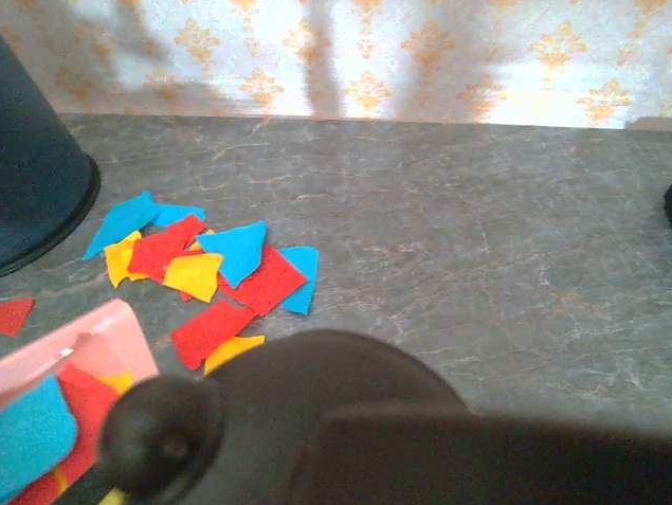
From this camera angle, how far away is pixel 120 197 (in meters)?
0.488

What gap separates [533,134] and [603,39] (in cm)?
11.8

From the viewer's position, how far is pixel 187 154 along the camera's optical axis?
20.91 inches

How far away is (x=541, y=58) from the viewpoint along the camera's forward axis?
1.512 ft

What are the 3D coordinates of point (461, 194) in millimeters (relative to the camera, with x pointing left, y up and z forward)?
(-139, 64, 454)

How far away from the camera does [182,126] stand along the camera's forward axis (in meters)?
0.572

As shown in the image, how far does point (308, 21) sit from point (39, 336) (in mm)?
429

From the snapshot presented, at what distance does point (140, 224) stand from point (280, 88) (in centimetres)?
25.2

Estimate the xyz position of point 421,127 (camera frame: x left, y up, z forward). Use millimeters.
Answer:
(-111, 162, 533)

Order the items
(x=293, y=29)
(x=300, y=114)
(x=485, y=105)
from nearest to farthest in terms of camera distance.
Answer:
(x=293, y=29) → (x=485, y=105) → (x=300, y=114)

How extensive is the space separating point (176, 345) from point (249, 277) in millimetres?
88

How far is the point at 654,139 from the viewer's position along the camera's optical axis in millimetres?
491

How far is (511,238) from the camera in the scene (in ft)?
1.348

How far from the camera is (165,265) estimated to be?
415 mm

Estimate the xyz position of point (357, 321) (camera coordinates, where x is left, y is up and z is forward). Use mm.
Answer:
(-19, -61, 366)

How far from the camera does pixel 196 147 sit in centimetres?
53.8

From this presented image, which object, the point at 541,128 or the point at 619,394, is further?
the point at 541,128

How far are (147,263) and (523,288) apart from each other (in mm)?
365

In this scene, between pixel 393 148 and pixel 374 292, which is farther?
pixel 393 148

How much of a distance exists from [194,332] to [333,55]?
1.178 feet

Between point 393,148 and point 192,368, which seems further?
point 393,148

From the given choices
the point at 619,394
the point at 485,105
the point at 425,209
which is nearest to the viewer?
the point at 619,394

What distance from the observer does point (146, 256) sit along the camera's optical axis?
42.4 centimetres
